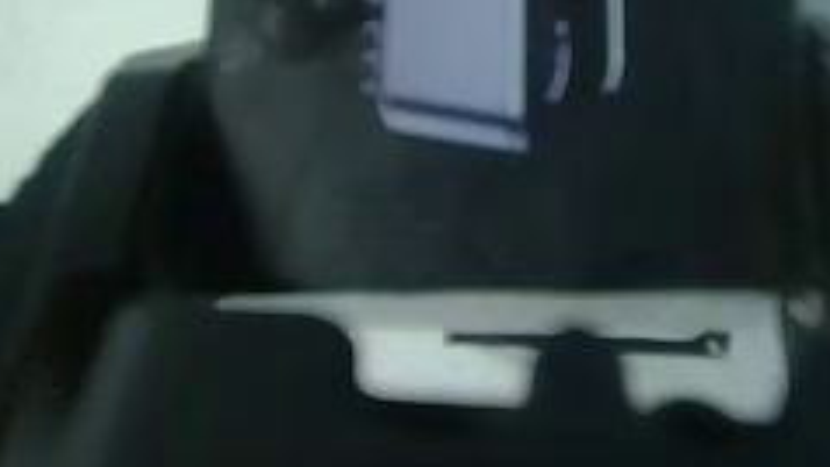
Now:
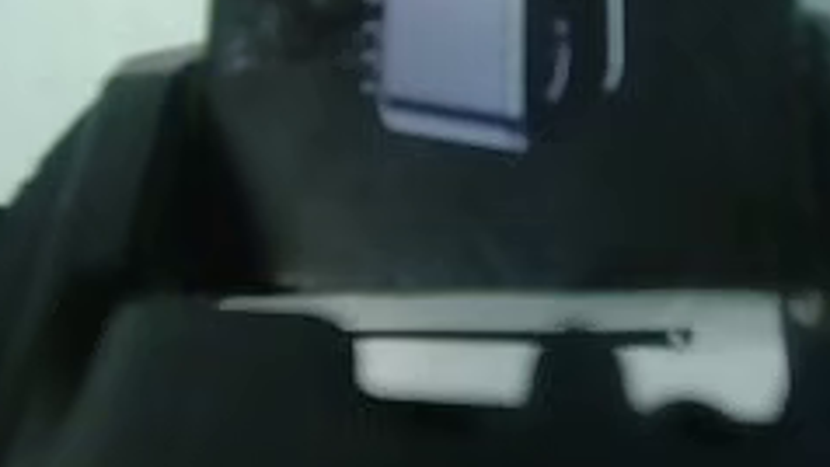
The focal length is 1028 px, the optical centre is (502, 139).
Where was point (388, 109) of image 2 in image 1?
moved
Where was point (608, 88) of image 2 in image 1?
moved
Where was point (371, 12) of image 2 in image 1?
moved
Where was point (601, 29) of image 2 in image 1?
moved
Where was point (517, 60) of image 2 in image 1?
moved
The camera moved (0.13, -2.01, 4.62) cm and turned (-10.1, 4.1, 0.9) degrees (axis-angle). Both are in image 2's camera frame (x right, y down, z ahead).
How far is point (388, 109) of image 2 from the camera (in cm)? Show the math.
In image 1: it moved, so can't triangulate
Estimated depth ≈ 9.8 cm
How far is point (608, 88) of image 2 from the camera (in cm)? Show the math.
In image 1: it moved, so can't triangulate
Estimated depth ≈ 9.7 cm
